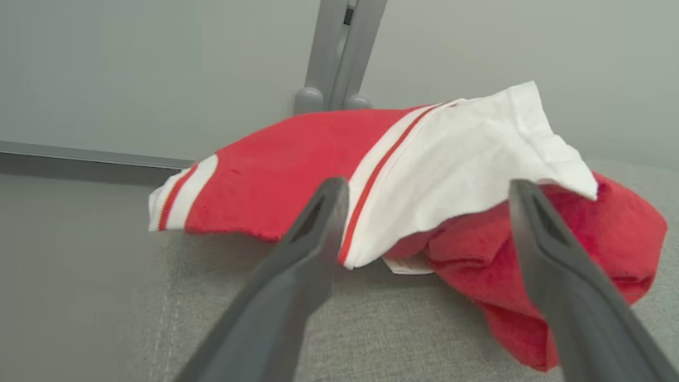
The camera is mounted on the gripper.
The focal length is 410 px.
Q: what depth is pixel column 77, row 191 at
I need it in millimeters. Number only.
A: 703
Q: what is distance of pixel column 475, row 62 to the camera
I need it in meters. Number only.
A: 0.588
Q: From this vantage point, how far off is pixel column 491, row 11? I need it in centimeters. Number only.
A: 54.0
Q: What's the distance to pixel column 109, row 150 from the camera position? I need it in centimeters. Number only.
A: 65.5
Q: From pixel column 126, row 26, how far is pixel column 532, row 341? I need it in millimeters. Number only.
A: 573
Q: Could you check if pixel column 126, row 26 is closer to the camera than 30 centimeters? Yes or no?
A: No.
